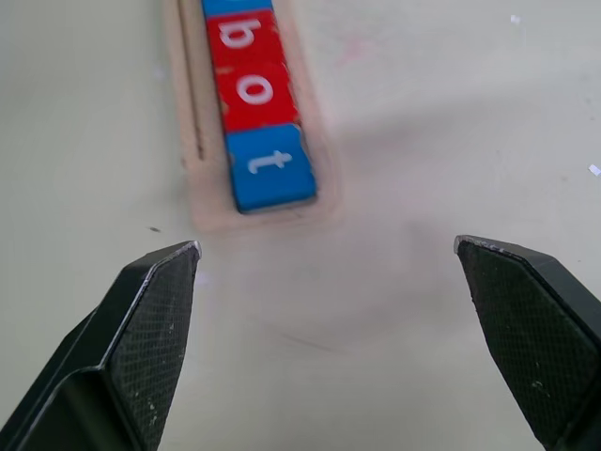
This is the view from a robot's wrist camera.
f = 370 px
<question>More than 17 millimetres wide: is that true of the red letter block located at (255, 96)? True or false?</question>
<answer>true</answer>
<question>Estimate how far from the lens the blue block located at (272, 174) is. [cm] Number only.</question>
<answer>15</answer>
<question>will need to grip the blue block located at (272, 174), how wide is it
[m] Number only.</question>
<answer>0.03</answer>
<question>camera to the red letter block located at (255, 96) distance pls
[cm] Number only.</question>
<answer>16</answer>
